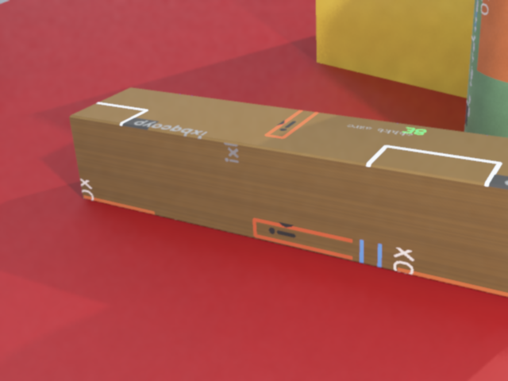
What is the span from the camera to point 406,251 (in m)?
0.244

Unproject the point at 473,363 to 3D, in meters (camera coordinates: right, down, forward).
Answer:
(0.063, 0.050, 0.205)

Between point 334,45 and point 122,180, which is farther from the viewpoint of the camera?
point 334,45

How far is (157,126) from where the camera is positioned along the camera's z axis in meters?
0.281

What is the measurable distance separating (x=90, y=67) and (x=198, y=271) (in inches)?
11.69

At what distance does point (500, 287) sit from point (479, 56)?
104 mm

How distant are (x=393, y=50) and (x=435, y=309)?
0.246 meters

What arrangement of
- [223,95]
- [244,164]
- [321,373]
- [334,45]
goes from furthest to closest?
[334,45], [223,95], [244,164], [321,373]

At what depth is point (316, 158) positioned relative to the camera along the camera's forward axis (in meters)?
0.247

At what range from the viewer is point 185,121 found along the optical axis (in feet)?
0.933

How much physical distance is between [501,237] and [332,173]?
5.9 centimetres

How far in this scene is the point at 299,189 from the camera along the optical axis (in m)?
0.256

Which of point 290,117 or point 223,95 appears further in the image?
point 223,95

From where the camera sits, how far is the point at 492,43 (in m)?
0.279

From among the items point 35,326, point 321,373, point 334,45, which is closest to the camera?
point 321,373

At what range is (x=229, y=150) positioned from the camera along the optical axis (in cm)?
26.4

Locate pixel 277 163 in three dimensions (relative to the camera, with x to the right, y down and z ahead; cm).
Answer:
(0.8, -0.9, 25.6)

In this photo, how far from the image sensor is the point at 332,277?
249mm

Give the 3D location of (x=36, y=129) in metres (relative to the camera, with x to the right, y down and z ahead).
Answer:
(-0.121, -0.034, 0.401)

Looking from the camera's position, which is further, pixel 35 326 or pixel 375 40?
pixel 375 40

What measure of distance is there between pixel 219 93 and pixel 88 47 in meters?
0.174

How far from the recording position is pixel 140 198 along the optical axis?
0.298 meters
